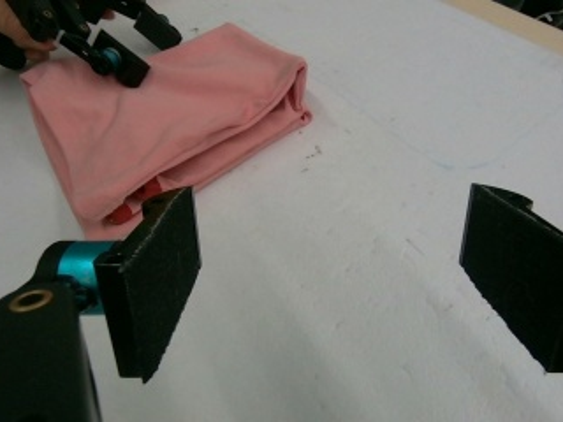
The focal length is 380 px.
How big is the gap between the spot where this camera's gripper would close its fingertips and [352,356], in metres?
0.10

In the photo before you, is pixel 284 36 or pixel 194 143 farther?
pixel 284 36

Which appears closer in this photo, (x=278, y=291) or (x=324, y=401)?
(x=324, y=401)

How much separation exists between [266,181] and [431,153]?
0.397 ft

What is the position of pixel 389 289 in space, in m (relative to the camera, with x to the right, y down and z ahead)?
(0.060, 0.043, 0.211)

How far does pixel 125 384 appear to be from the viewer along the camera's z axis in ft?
0.61

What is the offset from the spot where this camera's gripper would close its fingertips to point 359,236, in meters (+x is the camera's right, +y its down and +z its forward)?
(0.035, 0.009, 0.120)

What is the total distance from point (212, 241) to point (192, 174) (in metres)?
0.06

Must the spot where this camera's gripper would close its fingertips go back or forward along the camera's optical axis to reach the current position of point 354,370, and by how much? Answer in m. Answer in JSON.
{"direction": "forward", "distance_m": 0.074}

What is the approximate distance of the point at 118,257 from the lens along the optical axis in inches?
2.83

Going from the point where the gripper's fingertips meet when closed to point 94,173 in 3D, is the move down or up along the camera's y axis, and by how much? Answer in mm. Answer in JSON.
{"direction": "up", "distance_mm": 30}

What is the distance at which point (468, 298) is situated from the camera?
0.674ft

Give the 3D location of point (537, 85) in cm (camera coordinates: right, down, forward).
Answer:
(21.9, -10.8, 31.7)

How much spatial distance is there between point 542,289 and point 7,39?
390 mm

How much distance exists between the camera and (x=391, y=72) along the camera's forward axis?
334 mm

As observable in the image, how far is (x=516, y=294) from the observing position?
8.3 centimetres

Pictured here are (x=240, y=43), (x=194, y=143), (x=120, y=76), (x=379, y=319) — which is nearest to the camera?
(x=379, y=319)

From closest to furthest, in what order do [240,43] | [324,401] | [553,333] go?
[553,333], [324,401], [240,43]

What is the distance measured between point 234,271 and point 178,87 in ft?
0.50

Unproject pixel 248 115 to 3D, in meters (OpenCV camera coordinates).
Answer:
(-0.023, -0.068, 0.272)

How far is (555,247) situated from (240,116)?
226 mm

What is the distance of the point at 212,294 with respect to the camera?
8.37 inches

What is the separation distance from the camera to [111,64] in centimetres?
27.1

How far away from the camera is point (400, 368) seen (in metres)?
0.18

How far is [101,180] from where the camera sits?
243mm

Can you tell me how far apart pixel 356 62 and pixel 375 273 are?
214 millimetres

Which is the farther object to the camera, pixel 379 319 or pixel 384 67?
pixel 384 67
